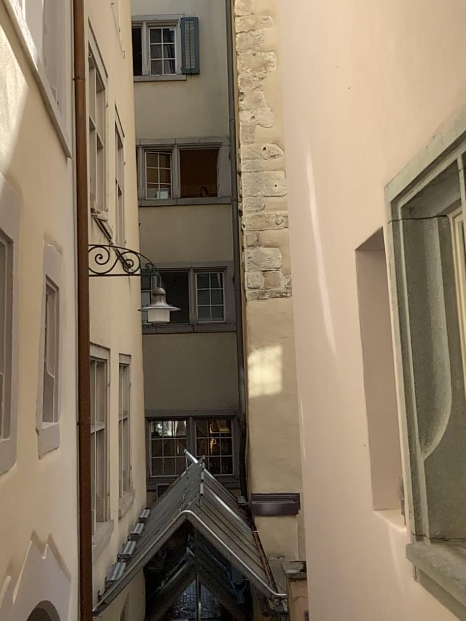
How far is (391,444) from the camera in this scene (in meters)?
3.62

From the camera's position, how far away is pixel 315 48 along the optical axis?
15.7ft

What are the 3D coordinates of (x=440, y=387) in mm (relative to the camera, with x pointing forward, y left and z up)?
(2988, -744, -274)

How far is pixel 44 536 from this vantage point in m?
4.38

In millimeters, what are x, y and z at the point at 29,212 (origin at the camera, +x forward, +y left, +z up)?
(4358, 1109, 533)

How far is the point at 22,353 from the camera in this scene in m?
4.17

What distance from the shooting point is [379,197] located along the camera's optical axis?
3.37 m

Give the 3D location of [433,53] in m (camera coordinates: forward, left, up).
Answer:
(2.50, -0.62, 0.80)

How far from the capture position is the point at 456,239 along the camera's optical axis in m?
2.55

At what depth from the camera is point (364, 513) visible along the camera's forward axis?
3821 mm

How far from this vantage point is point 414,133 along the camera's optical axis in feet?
9.00

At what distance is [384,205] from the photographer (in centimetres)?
330
